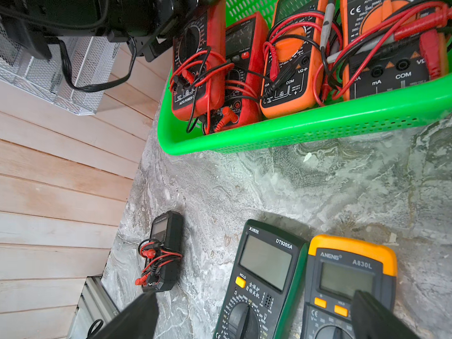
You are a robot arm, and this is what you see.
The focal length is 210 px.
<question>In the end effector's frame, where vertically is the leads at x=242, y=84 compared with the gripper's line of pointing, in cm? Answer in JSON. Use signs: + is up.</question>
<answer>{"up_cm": 7.5}</answer>
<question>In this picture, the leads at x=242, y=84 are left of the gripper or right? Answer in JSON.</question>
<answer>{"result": "left"}</answer>
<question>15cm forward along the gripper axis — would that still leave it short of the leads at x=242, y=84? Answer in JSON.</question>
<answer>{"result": true}</answer>
